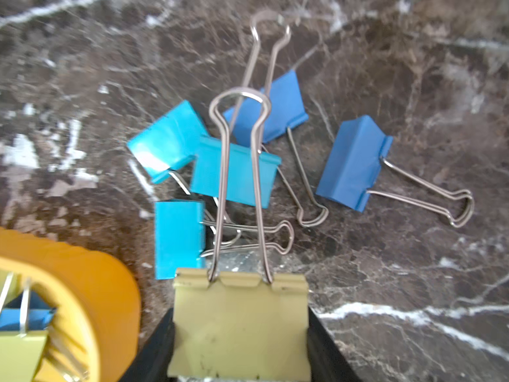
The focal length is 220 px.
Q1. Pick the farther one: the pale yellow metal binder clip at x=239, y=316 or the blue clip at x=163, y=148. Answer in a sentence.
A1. The blue clip lies farther out.

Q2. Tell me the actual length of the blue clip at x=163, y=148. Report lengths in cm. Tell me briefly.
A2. Maybe 5.1cm.

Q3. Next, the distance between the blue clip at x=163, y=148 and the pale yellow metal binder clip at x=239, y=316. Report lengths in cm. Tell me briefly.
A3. Close to 11.2cm.

